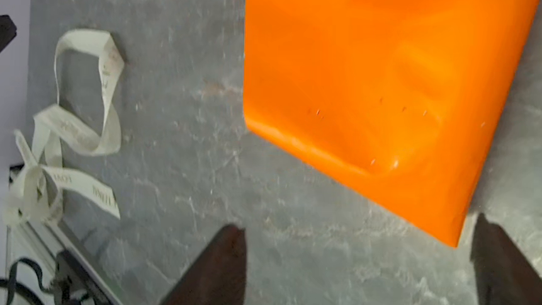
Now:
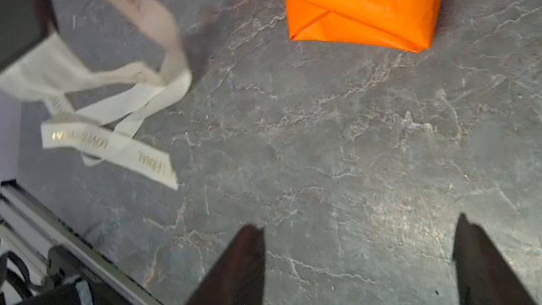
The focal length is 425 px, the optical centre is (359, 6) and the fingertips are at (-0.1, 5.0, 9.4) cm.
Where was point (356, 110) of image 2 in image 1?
[367, 252]
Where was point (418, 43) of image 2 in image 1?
[446, 239]
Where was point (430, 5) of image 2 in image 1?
[461, 207]
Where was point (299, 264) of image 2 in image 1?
out of view
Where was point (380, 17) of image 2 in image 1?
[404, 201]
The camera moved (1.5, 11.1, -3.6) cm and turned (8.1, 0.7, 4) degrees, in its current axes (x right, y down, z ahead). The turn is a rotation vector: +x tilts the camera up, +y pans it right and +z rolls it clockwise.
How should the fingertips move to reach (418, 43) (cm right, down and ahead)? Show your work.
Match in image 1: (446, 239)
Lens distortion: small
Without the rotation = (446, 239) rotated by (-8.1, -0.7, -4) degrees = (468, 316)
Disparity in y = 316 - 43 = 273 px
Pixels from centre = 316 - 6 = 310 px
Depth = (focal length * move down - pixels from centre * move ahead) / disparity = (425 * 11.1 - 310 * (-3.6)) / 273 = (4717.5 - (-1116)) / 273 = 5833.5 / 273 = 21.4 cm
Right of the camera ~ 3.0 cm
Down from the camera ~ 1.7 cm
From the fingertips = (right, down, depth) - fingertips = (3.0, 1.7, 21.4) - (-0.1, 5.0, 9.4) = (3.1, -3.3, 12.0) cm
Between the fingers? no
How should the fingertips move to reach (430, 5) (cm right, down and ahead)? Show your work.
Match in image 1: (461, 207)
Lens distortion: small
Without the rotation = (461, 207) rotated by (-8.1, -0.7, -4) degrees = (481, 277)
Disparity in y = 277 - 5 = 272 px
Pixels from centre = 277 - 6 = 271 px
Depth = (focal length * move down - pixels from centre * move ahead) / disparity = (425 * 11.1 - 271 * (-3.6)) / 272 = (4717.5 - (-975.6)) / 272 = 5693.1 / 272 = 20.9 cm
Right of the camera = (x - centre x) * depth / focal length = (430 - 359) * 20.9 / 425 = 3.5 cm
Down from the camera = (y - centre y) * depth / focal length = (5 - 6) * 20.9 / 425 = 0.0 cm
From the fingertips = (right, down, depth) - fingertips = (3.5, 0.0, 20.9) - (-0.1, 5.0, 9.4) = (3.6, -5.0, 11.5) cm
Between the fingers? no
